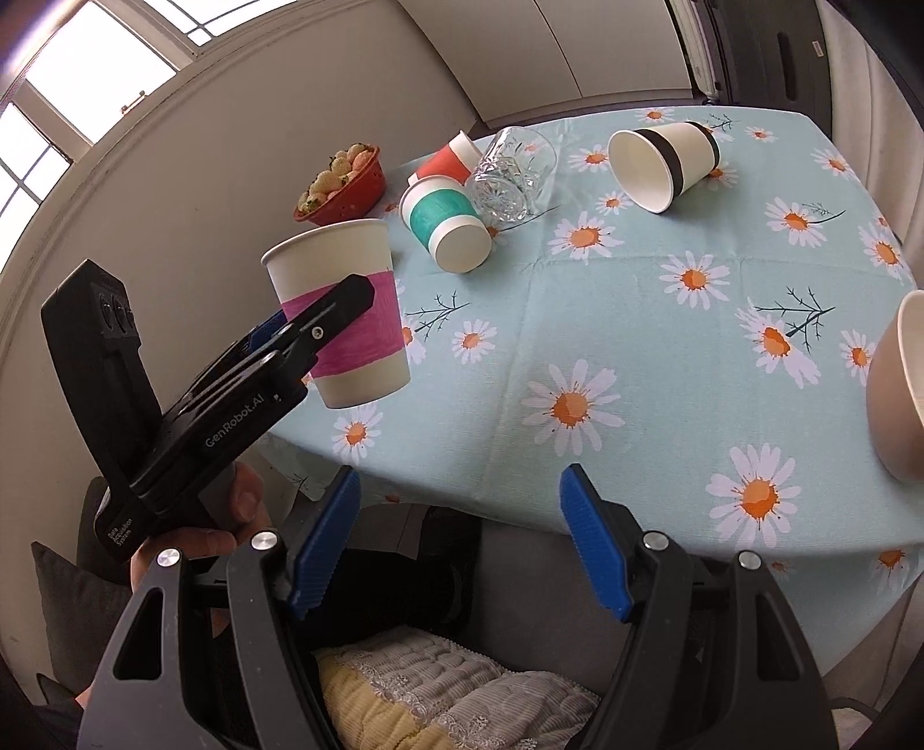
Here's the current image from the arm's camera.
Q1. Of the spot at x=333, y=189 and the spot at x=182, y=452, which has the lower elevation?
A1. the spot at x=333, y=189

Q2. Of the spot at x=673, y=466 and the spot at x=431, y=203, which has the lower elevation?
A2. the spot at x=673, y=466

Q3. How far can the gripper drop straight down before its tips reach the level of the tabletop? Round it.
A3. 9 cm

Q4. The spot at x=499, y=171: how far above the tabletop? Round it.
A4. 6 cm

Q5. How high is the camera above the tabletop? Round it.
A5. 21 cm

